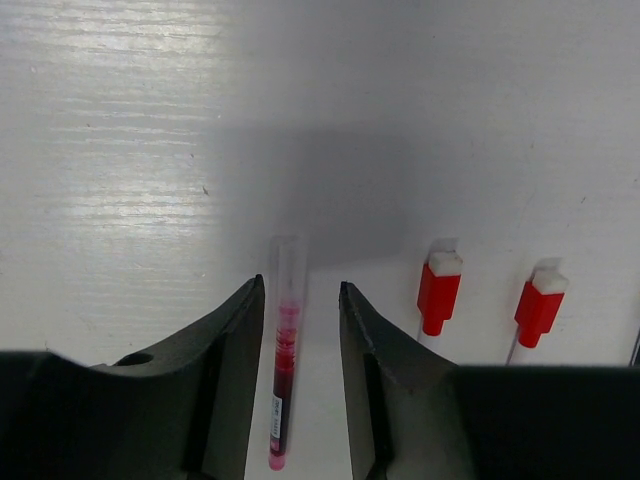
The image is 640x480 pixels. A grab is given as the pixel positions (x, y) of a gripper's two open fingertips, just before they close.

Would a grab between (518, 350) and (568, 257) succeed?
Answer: Yes

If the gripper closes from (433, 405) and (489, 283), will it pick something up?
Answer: No

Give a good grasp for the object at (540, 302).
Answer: [[499, 303], [564, 309]]

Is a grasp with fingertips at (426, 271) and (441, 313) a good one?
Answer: No

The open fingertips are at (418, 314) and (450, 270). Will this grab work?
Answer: No

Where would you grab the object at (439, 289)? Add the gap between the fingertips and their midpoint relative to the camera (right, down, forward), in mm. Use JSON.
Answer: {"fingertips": [[397, 293], [470, 290]], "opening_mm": 35, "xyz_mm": [53, 22, 177]}

